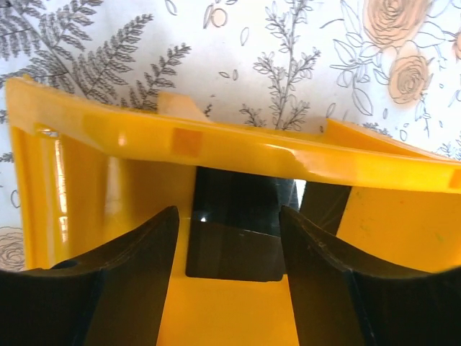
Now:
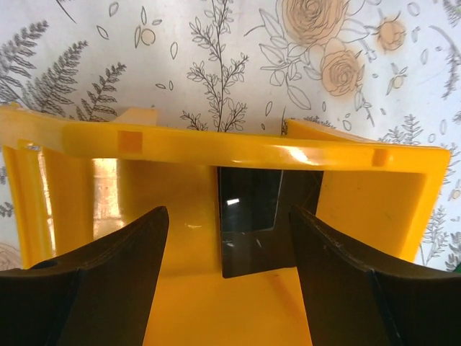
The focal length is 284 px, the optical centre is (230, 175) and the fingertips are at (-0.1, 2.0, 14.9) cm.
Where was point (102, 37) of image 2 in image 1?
[169, 12]
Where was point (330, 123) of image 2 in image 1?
[388, 132]
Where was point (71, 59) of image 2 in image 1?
[132, 34]
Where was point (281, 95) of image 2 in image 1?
[345, 97]
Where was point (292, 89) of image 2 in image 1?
[358, 91]
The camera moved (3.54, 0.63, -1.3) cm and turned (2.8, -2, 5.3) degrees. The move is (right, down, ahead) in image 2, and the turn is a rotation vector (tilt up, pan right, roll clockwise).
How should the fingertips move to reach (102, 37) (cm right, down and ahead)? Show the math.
Same point in image 1: (169, 12)
Lens distortion: small
With the camera's turn undone = (169, 12) rotated by (-2.8, 2, -5.3) degrees = (167, 37)
Parallax in x = 167 - 102 = 65 px
Pixels from centre = 167 - 230 = -63 px
Depth = (focal length × move right - pixels from centre × move ahead) / parallax = (284 × 3.54 - (-63) × (-1.3)) / 65 = (1005.36 - 81.9) / 65 = 923.46 / 65 = 14.2 cm
Right of the camera ≈ -6.6 cm
Down from the camera ≈ -7.1 cm
From the fingertips = (right, down, depth) - fingertips = (-6.6, -7.1, 14.2) - (-0.1, 2.0, 14.9) = (-6.5, -9.1, -0.7) cm
Would closing now pinch that exact spot? no
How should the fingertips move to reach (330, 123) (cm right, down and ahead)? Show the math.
Same point in image 1: (388, 132)
Lens distortion: small
With the camera's turn undone = (388, 132) rotated by (-2.8, 2, -5.3) degrees = (396, 130)
Parallax in x = 396 - 330 = 66 px
Pixels from centre = 396 - 230 = 166 px
Depth = (focal length × move right - pixels from centre × move ahead) / parallax = (284 × 3.54 - 166 × (-1.3)) / 66 = (1005.36 - (-215.8)) / 66 = 1221.16 / 66 = 18.5 cm
Right of the camera = (x - centre x) × depth / focal length = (330 - 230) × 18.5 / 284 = 6.5 cm
Down from the camera = (y - centre y) × depth / focal length = (123 - 175) × 18.5 / 284 = -3.4 cm
From the fingertips = (right, down, depth) - fingertips = (6.5, -3.4, 18.5) - (-0.1, 2.0, 14.9) = (6.6, -5.4, 3.6) cm
Would closing now pinch that exact spot? no
